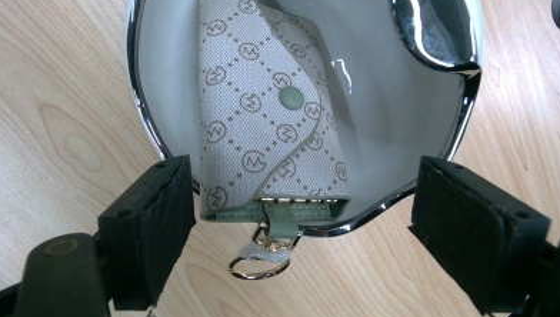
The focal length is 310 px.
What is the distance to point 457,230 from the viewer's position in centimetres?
7.8

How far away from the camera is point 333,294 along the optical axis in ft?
0.809

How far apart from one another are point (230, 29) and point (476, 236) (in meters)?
0.112

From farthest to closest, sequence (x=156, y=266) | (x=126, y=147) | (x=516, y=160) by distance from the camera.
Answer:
(x=516, y=160), (x=126, y=147), (x=156, y=266)

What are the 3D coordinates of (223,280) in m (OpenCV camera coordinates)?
(-0.039, 0.084, 0.213)

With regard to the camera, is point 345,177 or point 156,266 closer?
point 156,266

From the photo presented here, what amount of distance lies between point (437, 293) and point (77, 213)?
297 mm

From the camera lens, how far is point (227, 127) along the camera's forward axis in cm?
11.3

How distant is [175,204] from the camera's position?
0.081 metres

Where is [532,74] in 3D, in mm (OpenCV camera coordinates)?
(220, -73, 271)

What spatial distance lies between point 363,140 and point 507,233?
9.6 cm

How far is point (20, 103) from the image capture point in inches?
6.16

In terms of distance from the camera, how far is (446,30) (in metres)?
0.092

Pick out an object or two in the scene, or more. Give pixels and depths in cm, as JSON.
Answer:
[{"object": "patterned pouch", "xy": [267, 112], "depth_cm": 11.8}, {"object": "white bowl", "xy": [395, 126], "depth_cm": 14.4}]

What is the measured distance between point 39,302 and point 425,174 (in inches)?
3.64

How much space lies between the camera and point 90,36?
16.1cm

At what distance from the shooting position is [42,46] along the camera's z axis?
0.507 feet

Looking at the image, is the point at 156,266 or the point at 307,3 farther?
the point at 307,3
